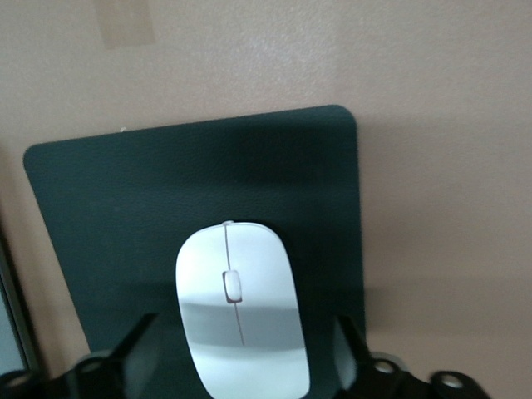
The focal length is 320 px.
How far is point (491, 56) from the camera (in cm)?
13.7
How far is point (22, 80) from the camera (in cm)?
14.8
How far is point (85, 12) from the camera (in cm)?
13.9
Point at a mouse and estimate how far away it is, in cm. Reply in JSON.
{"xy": [237, 297], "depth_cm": 16.0}
